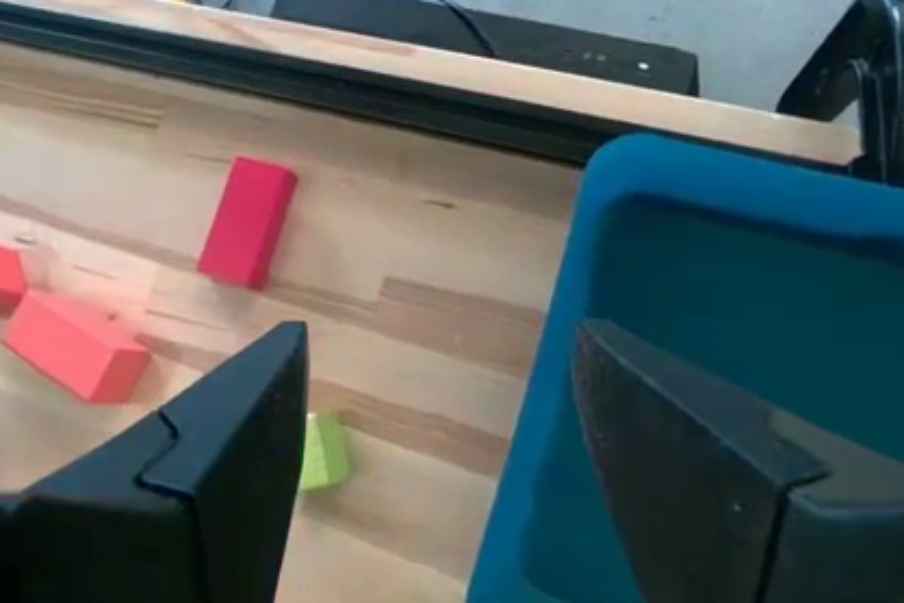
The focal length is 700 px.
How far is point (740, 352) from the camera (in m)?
0.285
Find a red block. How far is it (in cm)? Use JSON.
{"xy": [241, 244], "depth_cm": 33.7}
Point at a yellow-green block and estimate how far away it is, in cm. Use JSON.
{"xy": [321, 454], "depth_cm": 29.1}
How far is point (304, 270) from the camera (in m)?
0.343
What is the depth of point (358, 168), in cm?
34.9
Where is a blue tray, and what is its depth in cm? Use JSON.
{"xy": [857, 293], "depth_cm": 27.8}
